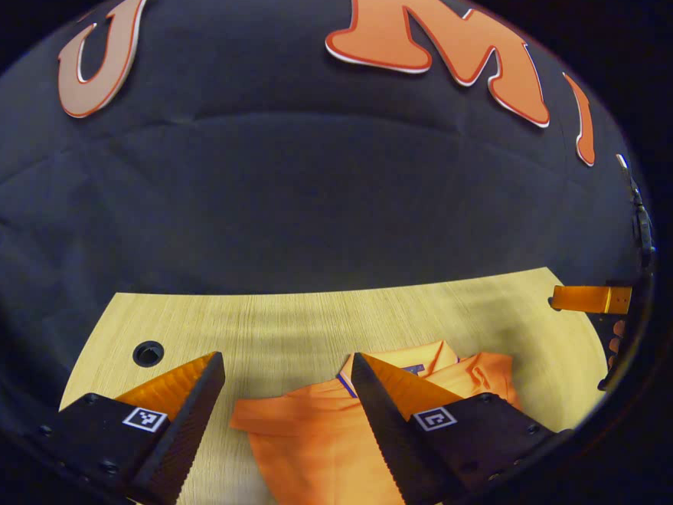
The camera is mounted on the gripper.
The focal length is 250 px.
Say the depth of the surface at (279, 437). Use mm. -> 201
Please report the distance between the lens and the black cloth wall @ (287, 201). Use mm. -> 313
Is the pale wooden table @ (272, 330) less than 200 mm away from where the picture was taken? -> no
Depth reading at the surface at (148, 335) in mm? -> 297
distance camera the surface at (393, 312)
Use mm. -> 401
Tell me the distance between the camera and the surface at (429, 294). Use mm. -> 443
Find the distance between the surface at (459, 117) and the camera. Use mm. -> 262
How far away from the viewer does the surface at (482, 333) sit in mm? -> 355
